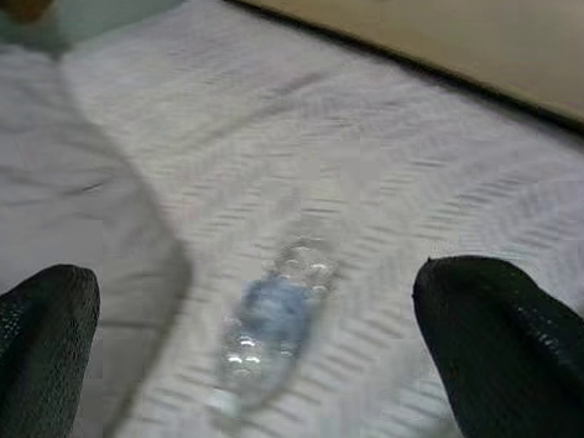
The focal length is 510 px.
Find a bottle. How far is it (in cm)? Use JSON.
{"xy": [266, 332], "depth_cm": 41.7}
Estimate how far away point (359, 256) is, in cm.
48.9
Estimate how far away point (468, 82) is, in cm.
66.7
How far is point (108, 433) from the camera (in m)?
0.39
